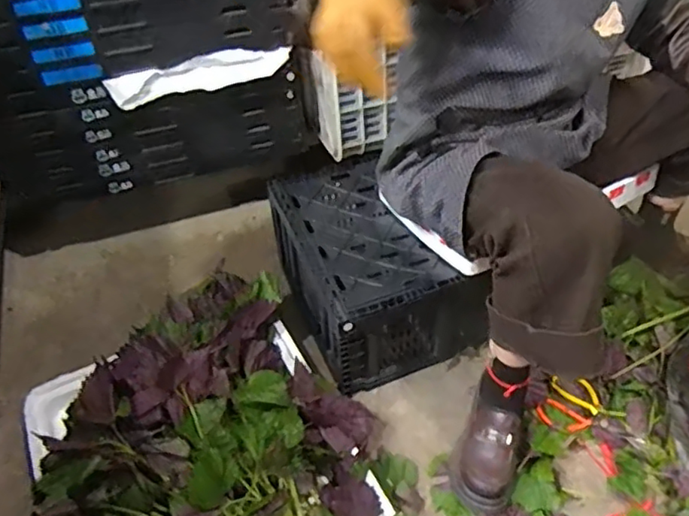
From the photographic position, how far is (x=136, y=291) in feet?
4.18

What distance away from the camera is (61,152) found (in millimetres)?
1143

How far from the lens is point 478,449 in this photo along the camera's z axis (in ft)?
3.06

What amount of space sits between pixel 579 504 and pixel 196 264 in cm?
91.7

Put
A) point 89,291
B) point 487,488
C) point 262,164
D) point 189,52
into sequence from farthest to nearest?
point 262,164 > point 89,291 > point 189,52 > point 487,488

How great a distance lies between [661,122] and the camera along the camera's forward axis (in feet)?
3.29

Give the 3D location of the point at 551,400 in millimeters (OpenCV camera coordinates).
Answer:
(368, 253, 1047)

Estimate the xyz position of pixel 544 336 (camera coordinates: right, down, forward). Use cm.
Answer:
(25.3, 10.0, 74.7)

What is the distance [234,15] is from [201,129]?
234mm

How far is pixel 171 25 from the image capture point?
1.08 m

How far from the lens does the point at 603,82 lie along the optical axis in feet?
3.50

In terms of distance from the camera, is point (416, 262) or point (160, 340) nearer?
point (160, 340)

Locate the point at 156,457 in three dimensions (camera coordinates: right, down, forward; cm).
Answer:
(-25.1, 26.8, 81.6)

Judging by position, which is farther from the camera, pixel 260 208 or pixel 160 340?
pixel 260 208

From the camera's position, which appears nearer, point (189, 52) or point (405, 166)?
point (405, 166)

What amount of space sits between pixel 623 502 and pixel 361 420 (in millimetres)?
434

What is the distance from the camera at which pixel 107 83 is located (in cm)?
109.5

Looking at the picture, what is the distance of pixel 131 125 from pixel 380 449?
74.6cm

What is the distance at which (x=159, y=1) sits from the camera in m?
1.05

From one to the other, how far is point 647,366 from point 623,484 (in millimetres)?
232

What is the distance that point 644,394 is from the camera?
3.434 ft

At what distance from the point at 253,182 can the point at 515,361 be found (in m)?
0.83

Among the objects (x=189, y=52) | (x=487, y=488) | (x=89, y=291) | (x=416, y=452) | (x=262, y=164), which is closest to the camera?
(x=487, y=488)
